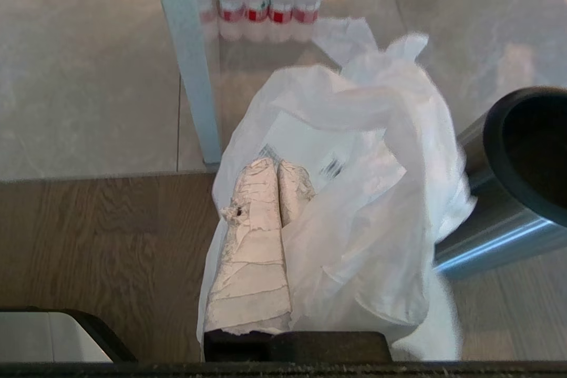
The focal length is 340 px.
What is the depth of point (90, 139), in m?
0.80
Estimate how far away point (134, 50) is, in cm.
91.3
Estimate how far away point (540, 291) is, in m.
0.68
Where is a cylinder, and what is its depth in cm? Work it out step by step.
Position in the image: (521, 142)
Edge pixels: (508, 94), (508, 262)
Size in pixels = 262 - 94 = 168 px
Physical size ≈ 26.0 cm
Distance from the camera = focal length × physical size / size in pixels = 340 × 26.0 / 168 = 52.6 cm
